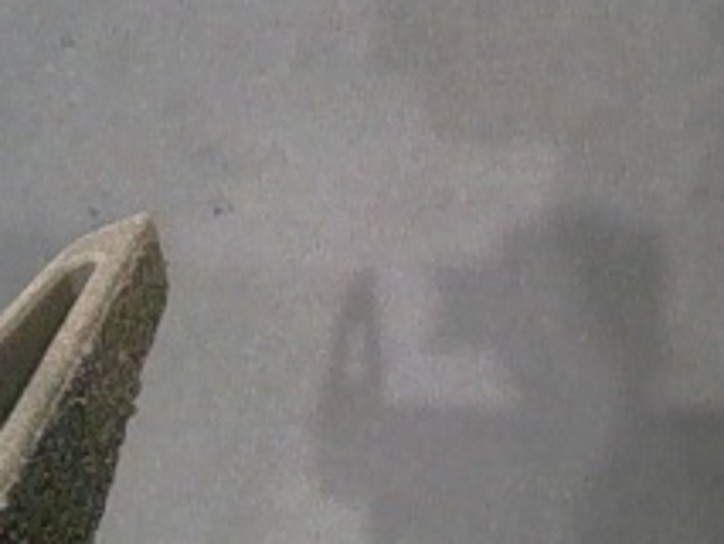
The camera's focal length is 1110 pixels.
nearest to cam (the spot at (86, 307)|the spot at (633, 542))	the spot at (86, 307)
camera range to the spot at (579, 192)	28.2 centimeters
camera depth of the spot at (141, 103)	29.8 centimeters
